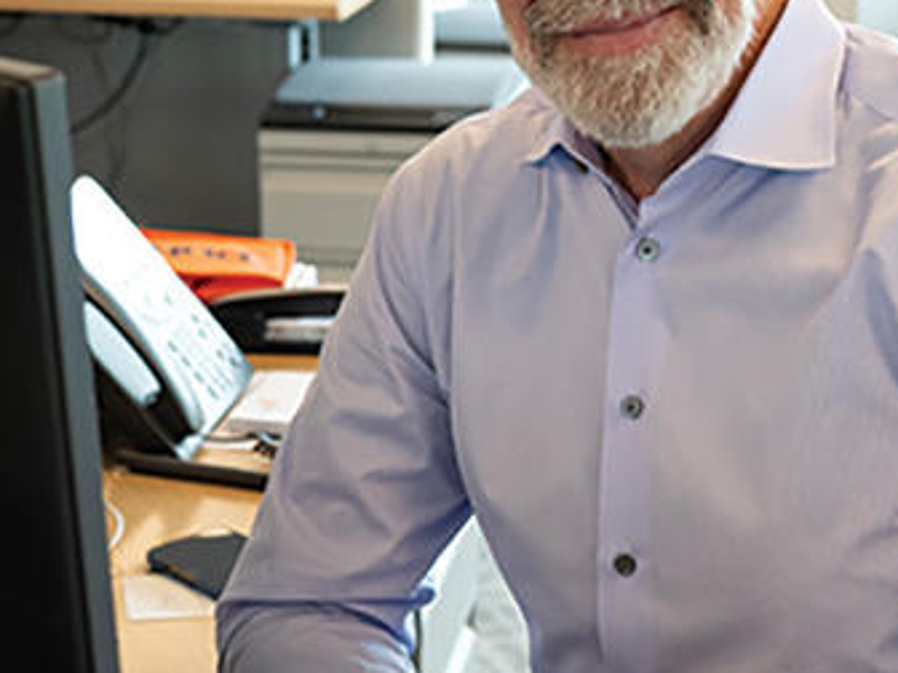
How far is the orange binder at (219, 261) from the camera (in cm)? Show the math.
Edges: (152, 245), (296, 253)
True size ≈ 15.0 cm
Size in pixels = √((296 − 152)² + (253 − 245)²) = 144 px
Focal length ≈ 2330 px
Distance = focal length × true size / size in pixels = 2330 × 15.0 / 144 = 242.7 cm
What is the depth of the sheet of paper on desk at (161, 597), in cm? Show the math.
Edges: (118, 605), (215, 605)
True size ≈ 6.9 cm
Size in pixels = 215 − 118 = 97 px
Distance = focal length × true size / size in pixels = 2330 × 6.9 / 97 = 165.7 cm
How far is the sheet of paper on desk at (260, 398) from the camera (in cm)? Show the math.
Edges: (217, 431), (314, 373)
True size ≈ 10.2 cm
Size in pixels = √((314 − 217)² + (431 − 373)²) = 113 px
Distance = focal length × true size / size in pixels = 2330 × 10.2 / 113 = 210.3 cm
